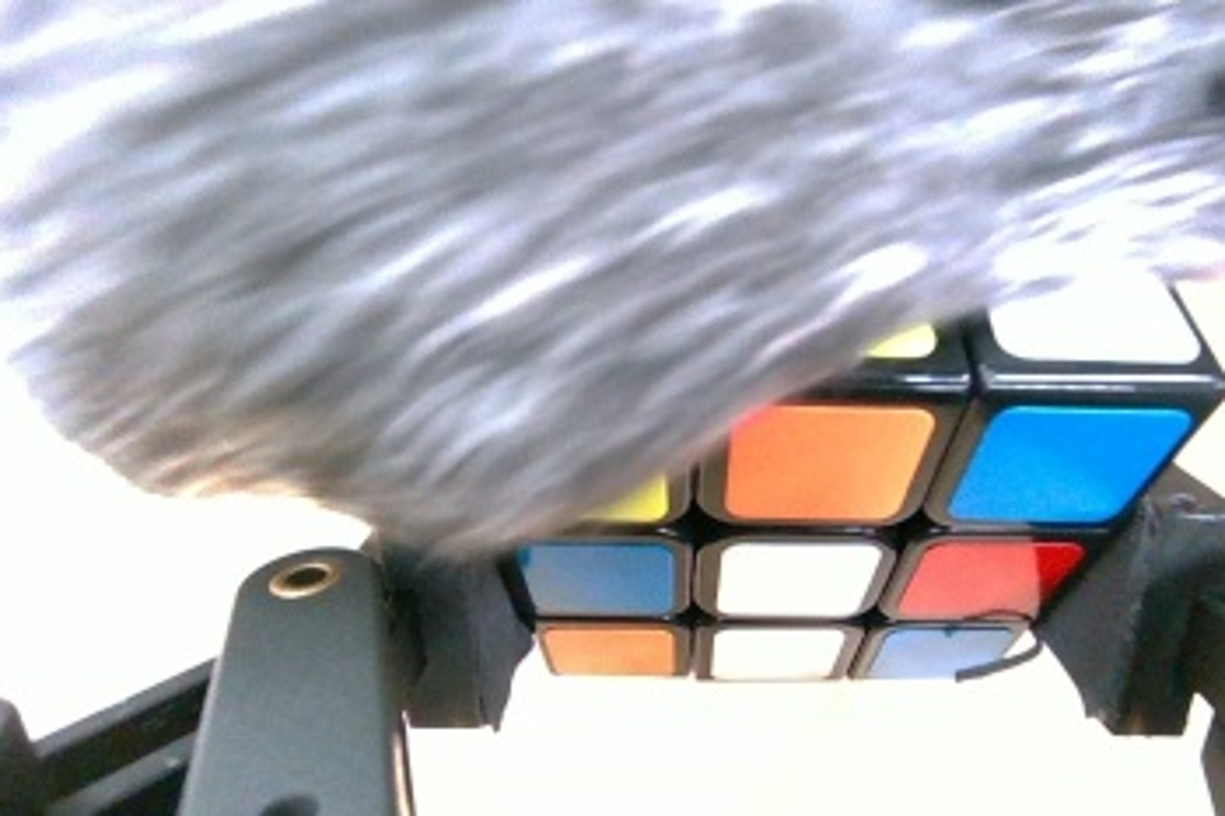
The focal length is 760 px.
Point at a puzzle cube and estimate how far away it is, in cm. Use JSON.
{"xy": [876, 509], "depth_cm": 7.6}
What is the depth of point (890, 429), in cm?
6.8
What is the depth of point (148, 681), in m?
0.151
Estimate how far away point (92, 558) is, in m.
0.164
